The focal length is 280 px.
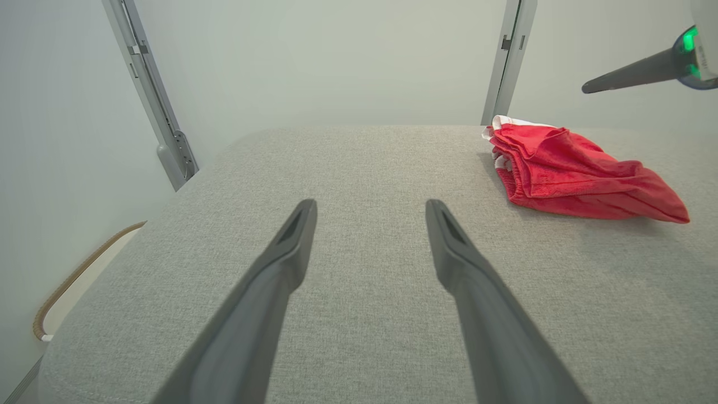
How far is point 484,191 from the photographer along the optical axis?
0.332m

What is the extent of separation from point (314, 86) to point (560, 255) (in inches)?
28.47

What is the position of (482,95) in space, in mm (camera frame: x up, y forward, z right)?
(287, 785, 354)

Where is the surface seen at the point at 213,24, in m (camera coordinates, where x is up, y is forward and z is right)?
(0.447, 0.704, -0.382)

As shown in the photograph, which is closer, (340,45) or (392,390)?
(392,390)

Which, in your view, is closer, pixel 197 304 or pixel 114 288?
pixel 197 304

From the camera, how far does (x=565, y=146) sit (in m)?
0.277

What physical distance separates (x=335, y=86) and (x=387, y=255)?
25.50 inches

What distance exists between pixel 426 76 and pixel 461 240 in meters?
0.774

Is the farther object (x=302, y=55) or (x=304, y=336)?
(x=302, y=55)

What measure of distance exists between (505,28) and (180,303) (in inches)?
34.10

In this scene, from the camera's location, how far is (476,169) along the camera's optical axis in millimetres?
370

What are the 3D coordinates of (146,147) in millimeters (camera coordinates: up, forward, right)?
(126, 711, -565)

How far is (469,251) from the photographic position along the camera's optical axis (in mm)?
80

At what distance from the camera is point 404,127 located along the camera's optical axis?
0.524 meters

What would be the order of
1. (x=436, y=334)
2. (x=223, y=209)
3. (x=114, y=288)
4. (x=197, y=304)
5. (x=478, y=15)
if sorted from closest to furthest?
(x=436, y=334), (x=197, y=304), (x=114, y=288), (x=223, y=209), (x=478, y=15)

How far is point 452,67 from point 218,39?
0.639m

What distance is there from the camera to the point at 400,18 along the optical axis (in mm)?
683

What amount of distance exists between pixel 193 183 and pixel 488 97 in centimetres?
77.5

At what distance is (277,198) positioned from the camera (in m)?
0.338

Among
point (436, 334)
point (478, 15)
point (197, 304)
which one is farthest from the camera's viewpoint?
point (478, 15)

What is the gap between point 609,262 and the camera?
247 mm

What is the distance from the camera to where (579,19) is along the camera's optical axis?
2.173 ft
